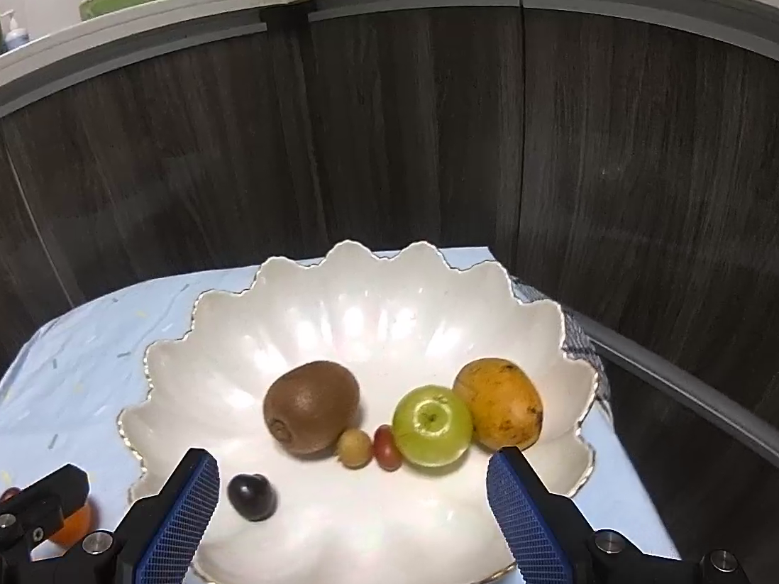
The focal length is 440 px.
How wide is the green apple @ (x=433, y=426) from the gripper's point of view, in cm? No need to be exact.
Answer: 5 cm
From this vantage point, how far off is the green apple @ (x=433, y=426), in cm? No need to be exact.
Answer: 24 cm
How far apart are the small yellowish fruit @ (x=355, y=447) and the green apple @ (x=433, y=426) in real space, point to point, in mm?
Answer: 51 mm
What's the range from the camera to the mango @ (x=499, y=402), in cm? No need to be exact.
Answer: 24 cm
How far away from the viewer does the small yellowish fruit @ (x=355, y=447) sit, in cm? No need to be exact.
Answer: 26 cm
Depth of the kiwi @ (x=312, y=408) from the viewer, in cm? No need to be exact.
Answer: 25 cm
